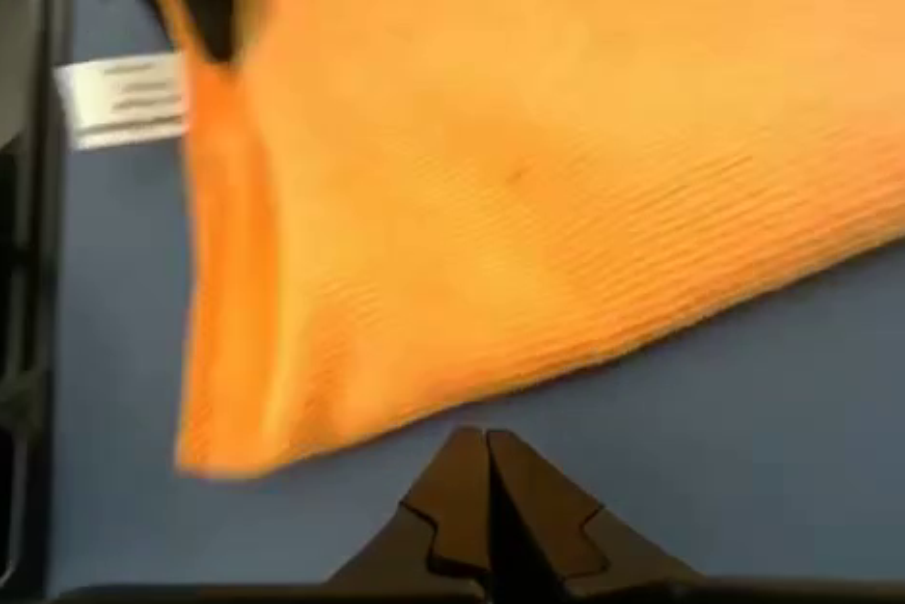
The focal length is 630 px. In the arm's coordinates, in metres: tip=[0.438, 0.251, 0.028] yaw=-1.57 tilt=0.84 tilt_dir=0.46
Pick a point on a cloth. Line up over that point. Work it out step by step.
Cloth: at (510, 180)
Where the gripper would land: (510, 475)
Offset right in the picture ~ 0.007 m
Offset up in the picture ~ 0.064 m
Picture right, in the arm's axes = (cos(yaw), sin(yaw)) = (cos(-1.57), sin(-1.57)) = (0.001, -1.000)
Picture up, in the arm's axes = (-sin(yaw), cos(yaw)) = (1.000, 0.001)
Move = offset right * picture right + offset up * picture up = 0.007 * (0.001, -1.000) + 0.064 * (1.000, 0.001) = (0.064, -0.007) m
New position = tip + move = (0.438, 0.251) + (0.064, -0.007) = (0.502, 0.244) m
Length of the move = sqrt(0.064**2 + (-0.007)**2) = 0.064 m
Lined up already (within 0.02 m)? 0.064 >= 0.02, so no
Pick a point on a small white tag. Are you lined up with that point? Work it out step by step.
Small white tag: at (124, 93)
Where the gripper would land: (510, 475)
Offset right in the picture ~ -0.097 m
Offset up in the picture ~ 0.110 m
Picture right, in the arm's axes = (cos(yaw), sin(yaw)) = (cos(-1.57), sin(-1.57)) = (0.001, -1.000)
Picture up, in the arm's axes = (-sin(yaw), cos(yaw)) = (1.000, 0.001)
Move = offset right * picture right + offset up * picture up = -0.097 * (0.001, -1.000) + 0.110 * (1.000, 0.001) = (0.110, 0.097) m
New position = tip + move = (0.438, 0.251) + (0.110, 0.097) = (0.548, 0.348) m
Length of the move = sqrt(0.110**2 + 0.097**2) = 0.147 m
Lined up (within 0.02 m)? 0.147 >= 0.02, so no
